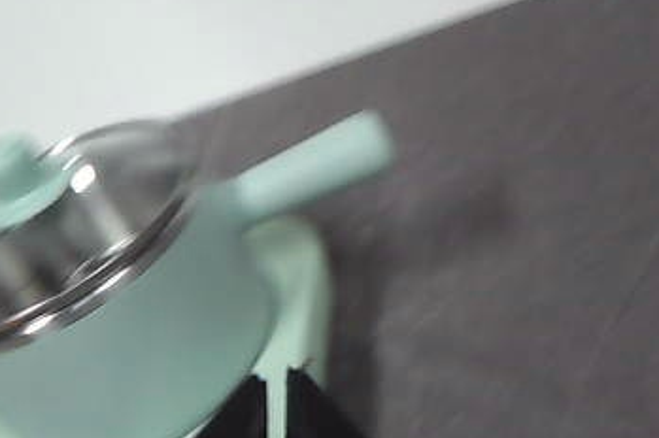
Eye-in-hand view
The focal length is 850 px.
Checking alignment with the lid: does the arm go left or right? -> Left.
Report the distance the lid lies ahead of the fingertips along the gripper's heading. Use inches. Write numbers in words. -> Eleven inches.
